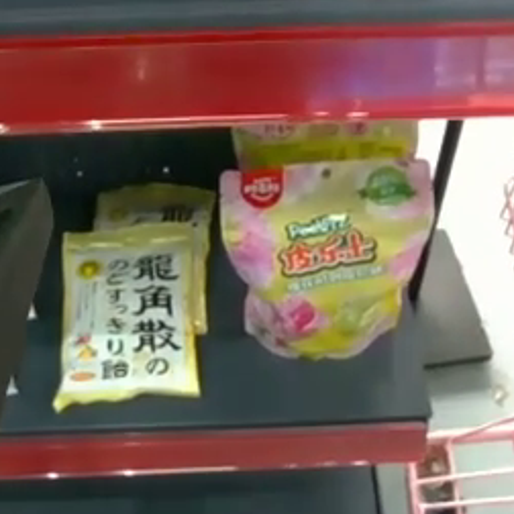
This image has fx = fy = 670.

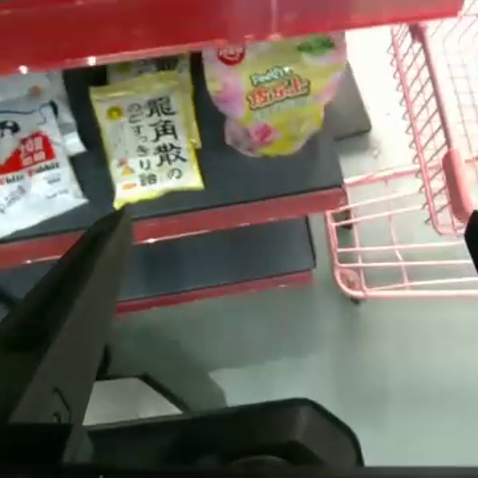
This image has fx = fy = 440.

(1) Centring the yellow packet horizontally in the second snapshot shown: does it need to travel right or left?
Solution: right
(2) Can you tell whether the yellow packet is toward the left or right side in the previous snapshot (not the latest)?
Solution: left
